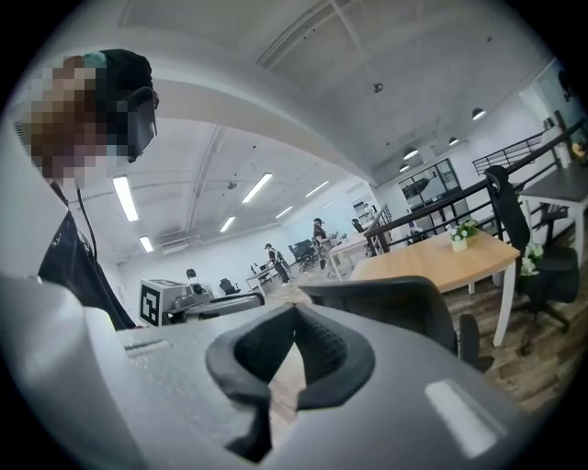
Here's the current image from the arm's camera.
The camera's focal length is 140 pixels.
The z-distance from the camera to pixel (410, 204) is 6.64 meters.
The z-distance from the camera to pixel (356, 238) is 3.04 meters.
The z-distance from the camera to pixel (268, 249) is 4.97 meters.
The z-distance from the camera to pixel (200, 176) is 2.53 meters.
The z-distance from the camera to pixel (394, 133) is 3.84 meters.
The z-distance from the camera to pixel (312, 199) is 6.37 meters.
